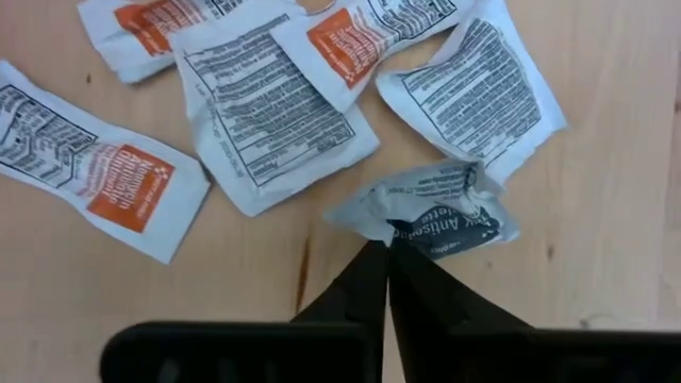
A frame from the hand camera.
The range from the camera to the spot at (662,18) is 13.0cm.
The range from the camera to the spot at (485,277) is 11.9cm.
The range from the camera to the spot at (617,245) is 12.9cm.
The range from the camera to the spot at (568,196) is 12.4cm.
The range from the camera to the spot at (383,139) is 11.0cm.
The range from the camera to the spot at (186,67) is 9.2cm.
